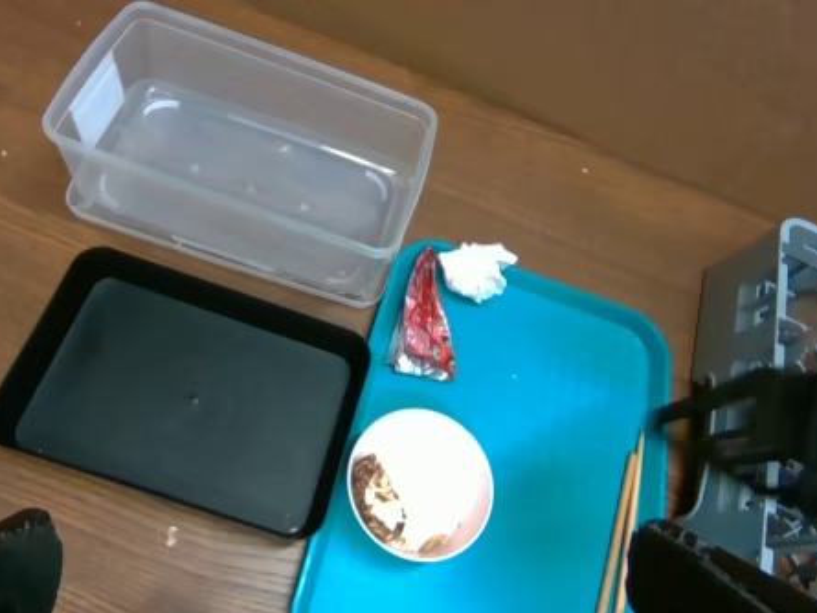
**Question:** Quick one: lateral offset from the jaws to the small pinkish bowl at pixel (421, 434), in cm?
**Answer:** 6 centimeters to the right

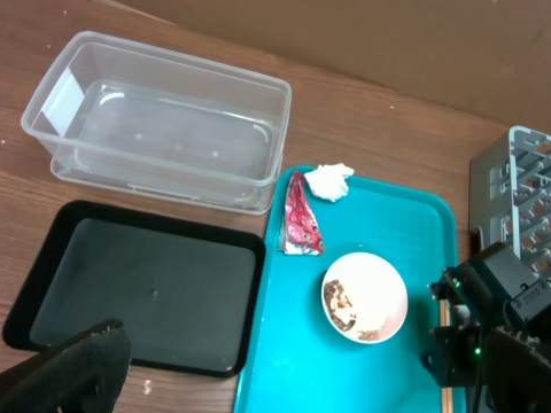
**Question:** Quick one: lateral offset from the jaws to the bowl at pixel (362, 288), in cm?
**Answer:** 8 centimeters to the right

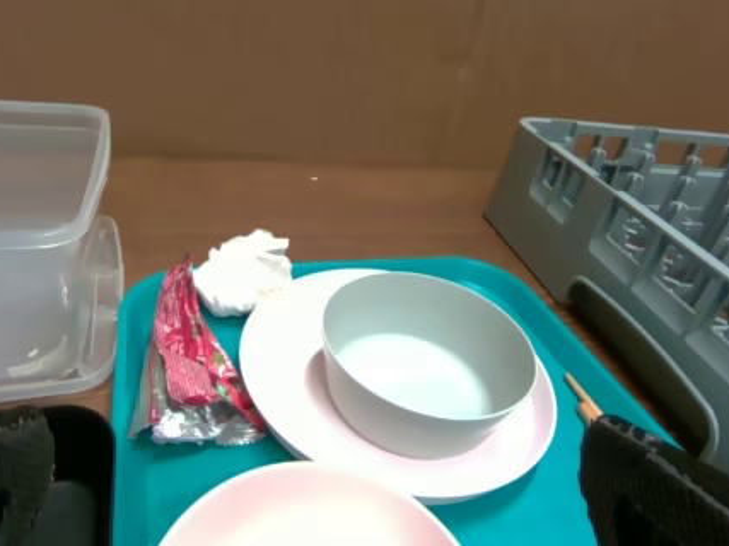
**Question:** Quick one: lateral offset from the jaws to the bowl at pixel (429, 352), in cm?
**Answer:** 7 centimeters to the right

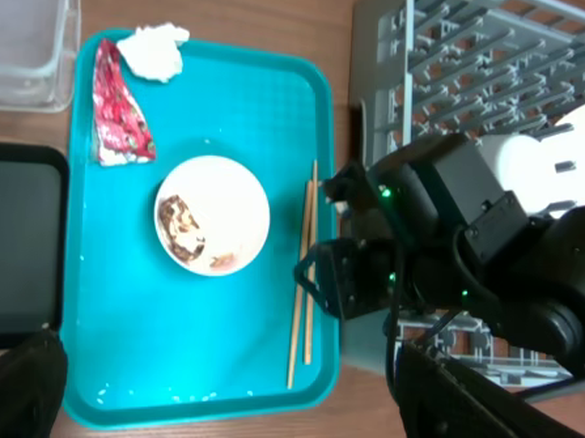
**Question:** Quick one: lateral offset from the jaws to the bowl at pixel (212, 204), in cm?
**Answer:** 2 centimeters to the left

